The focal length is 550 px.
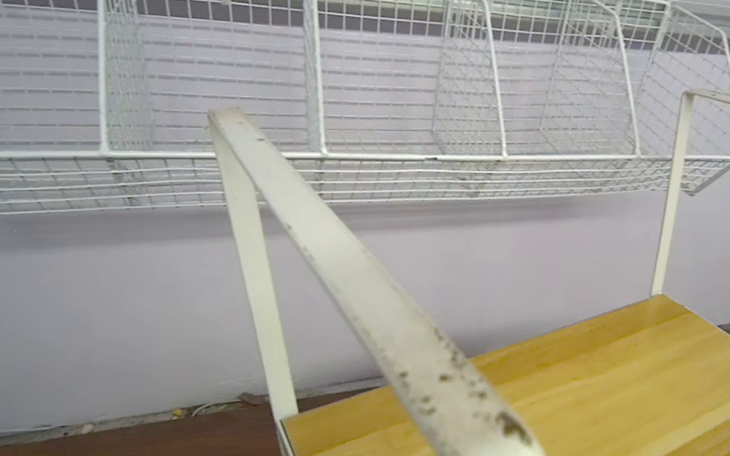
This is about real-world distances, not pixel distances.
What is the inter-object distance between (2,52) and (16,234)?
136 mm

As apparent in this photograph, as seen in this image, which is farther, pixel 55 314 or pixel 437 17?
pixel 55 314

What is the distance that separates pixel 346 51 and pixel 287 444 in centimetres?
31.9

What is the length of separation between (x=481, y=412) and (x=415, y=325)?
19 mm

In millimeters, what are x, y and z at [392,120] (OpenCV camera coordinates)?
(31, -93, 518)

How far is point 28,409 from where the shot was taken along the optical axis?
579 millimetres

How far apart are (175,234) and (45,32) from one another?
16.8cm

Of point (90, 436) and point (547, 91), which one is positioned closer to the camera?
point (547, 91)

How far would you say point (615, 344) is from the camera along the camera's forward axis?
0.964 feet

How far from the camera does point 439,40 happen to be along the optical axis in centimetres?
48.9

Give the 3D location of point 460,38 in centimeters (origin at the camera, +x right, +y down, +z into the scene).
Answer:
(8.9, -15.7, 48.5)

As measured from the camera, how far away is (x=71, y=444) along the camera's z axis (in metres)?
0.555

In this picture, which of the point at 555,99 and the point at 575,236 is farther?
the point at 575,236

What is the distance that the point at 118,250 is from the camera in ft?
1.743

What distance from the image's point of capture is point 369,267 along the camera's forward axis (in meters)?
0.100

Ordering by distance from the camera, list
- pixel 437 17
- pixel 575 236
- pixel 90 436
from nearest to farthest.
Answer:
pixel 437 17 → pixel 90 436 → pixel 575 236

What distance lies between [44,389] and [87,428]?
0.049m

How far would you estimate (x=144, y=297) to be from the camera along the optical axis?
1.819 ft

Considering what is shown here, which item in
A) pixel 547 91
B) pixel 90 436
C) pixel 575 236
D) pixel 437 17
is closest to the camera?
pixel 437 17

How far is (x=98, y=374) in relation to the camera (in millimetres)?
576

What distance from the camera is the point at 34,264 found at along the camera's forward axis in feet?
1.719

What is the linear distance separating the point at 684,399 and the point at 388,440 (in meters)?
0.151

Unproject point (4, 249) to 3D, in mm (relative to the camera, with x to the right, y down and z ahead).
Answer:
(-273, 17, 514)
